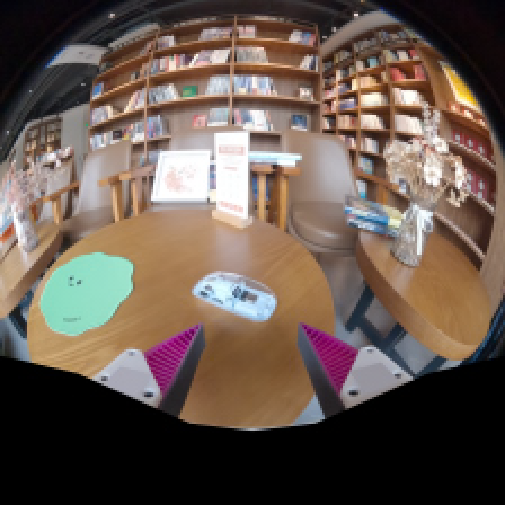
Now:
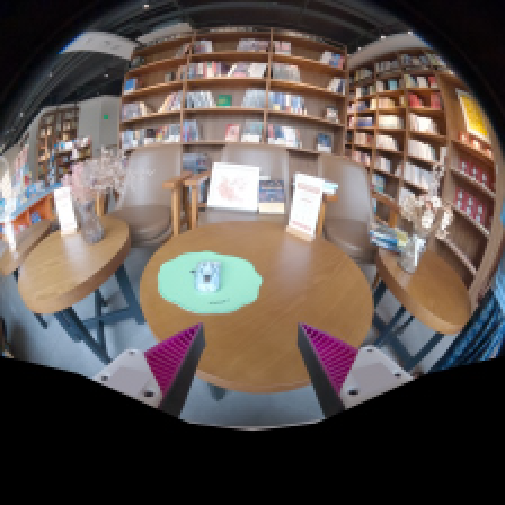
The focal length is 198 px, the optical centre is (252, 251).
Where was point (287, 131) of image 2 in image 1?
[256, 115]
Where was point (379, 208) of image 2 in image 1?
[369, 192]
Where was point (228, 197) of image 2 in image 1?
[176, 188]
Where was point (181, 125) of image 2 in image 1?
[145, 122]
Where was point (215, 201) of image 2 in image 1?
[161, 194]
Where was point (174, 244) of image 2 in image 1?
[79, 246]
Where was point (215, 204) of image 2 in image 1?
[161, 197]
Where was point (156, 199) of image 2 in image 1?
[108, 200]
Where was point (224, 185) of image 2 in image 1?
[171, 176]
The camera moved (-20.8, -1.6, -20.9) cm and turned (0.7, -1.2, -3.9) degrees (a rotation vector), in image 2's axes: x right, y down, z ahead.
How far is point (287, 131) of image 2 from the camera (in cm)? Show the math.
In image 1: (256, 115)
Lens distortion: too large to triangulate
Depth ~ 176.4 cm
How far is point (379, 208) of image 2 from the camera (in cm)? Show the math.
In image 1: (369, 192)
Lens distortion: too large to triangulate
Depth ~ 265.2 cm
